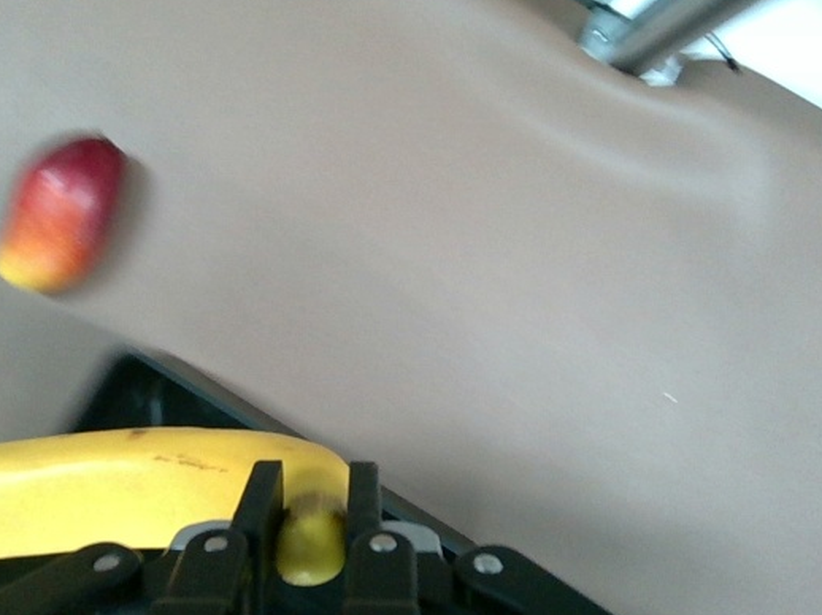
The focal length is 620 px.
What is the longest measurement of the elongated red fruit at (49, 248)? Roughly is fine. 11 cm.
